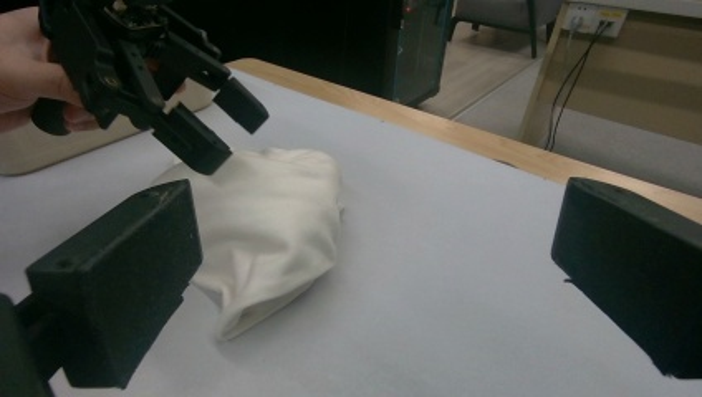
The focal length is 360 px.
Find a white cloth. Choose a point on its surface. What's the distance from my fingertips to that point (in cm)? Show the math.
Where the fingertips would meet: pixel (378, 219), depth: about 11.2 cm
White cloth: pixel (267, 200), depth: about 22.7 cm
Forward = object depth - fingertip depth = 22.7 - 11.2 = 11.5 cm
Right of the fingertips: about -6.1 cm
Down from the fingertips: about -0.5 cm
Distance = sqrt(forward^2 + right^2 + down^2) = sqrt(11.5^2 + (-6.1)^2 + (-0.5)^2) = 13.0 cm
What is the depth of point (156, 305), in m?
0.073
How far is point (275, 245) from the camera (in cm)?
21.4
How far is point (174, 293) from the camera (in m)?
0.079
